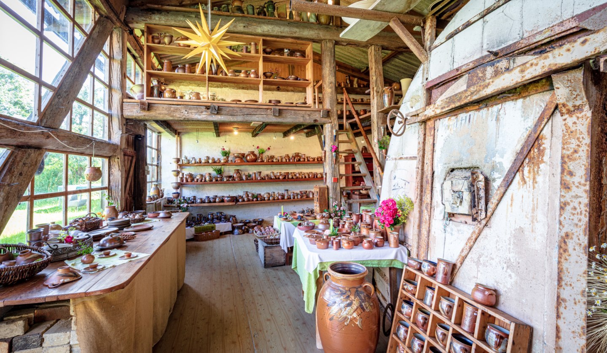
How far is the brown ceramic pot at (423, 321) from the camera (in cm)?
185.7
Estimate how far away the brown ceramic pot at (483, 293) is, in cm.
158.4
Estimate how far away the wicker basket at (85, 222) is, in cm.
264.1
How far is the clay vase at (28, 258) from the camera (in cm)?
161.7
